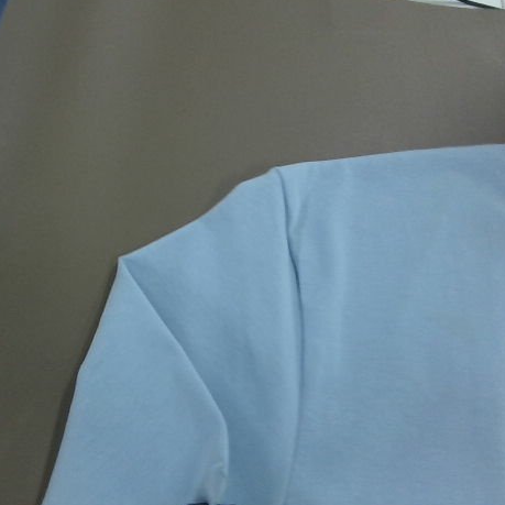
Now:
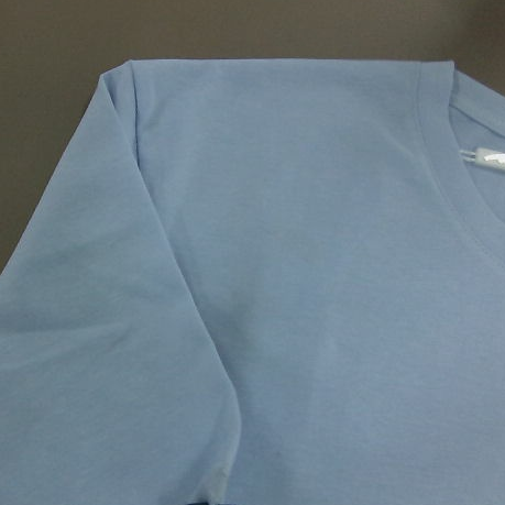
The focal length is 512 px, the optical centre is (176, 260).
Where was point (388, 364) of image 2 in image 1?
out of view
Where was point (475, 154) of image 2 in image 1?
out of view
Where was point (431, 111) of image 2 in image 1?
out of view
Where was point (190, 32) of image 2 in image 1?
[313, 134]
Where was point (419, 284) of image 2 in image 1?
out of view
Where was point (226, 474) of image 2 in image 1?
out of view
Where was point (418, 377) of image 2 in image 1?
out of view
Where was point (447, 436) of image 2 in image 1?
out of view
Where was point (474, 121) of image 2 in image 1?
out of view
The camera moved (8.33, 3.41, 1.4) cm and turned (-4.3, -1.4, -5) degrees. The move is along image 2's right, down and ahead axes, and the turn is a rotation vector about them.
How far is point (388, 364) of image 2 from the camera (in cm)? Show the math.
Match in image 1: out of view, so can't triangulate
Estimated depth ≈ 21.6 cm
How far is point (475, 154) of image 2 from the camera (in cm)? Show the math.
Match in image 1: out of view, so can't triangulate
Estimated depth ≈ 25.1 cm
